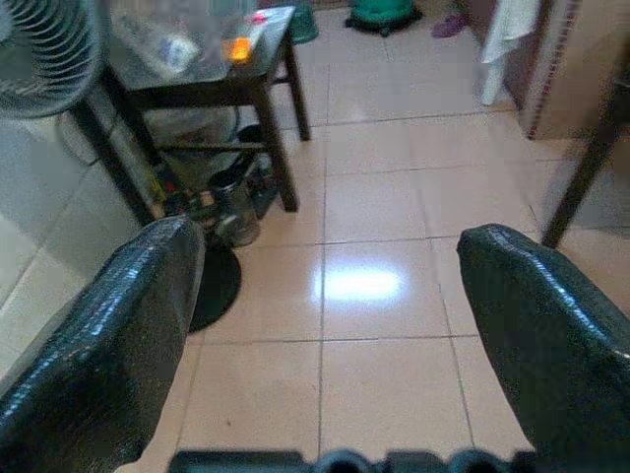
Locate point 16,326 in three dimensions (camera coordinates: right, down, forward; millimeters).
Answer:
(-552, 178, 737)

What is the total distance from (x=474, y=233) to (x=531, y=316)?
2.8 centimetres

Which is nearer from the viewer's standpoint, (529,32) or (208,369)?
(208,369)

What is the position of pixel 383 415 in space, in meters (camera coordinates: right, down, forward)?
(0.131, 0.355, 0.766)

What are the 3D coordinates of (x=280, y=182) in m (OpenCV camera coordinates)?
(-0.092, -0.124, 1.048)

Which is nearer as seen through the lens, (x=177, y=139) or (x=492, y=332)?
(x=492, y=332)

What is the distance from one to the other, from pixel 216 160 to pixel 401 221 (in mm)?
528

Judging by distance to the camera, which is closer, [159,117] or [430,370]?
[430,370]

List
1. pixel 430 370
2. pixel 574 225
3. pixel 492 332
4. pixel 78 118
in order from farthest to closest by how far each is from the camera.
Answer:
pixel 574 225
pixel 430 370
pixel 78 118
pixel 492 332

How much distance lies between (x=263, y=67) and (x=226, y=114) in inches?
11.30

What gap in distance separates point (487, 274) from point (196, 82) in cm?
87.9

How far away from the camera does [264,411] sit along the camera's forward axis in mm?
799

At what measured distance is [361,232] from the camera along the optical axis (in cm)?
104.5

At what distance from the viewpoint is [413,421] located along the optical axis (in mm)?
749

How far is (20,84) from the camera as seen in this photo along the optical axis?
0.53 meters

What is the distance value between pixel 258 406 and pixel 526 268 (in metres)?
0.83

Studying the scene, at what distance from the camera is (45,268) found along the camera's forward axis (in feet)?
2.67

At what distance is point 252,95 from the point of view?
866 mm

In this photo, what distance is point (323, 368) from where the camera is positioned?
83.8cm

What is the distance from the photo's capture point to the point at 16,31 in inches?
19.26

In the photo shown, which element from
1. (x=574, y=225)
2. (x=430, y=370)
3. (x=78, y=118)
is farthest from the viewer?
(x=574, y=225)

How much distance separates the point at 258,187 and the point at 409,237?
42.1 centimetres

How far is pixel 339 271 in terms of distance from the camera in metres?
0.98
